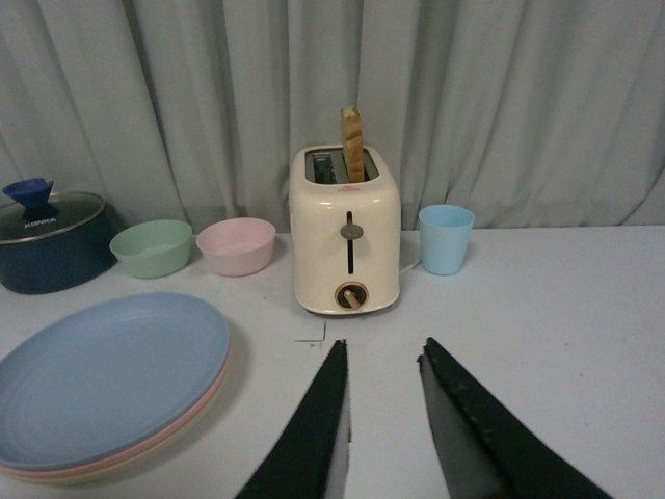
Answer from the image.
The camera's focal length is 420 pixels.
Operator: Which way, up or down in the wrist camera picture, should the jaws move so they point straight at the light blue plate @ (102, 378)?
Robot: Down.
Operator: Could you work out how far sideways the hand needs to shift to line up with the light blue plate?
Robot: Left by 25.2 centimetres.
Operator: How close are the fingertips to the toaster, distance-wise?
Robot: 35.1 centimetres.
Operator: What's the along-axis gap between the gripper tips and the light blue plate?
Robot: 23.2 centimetres.
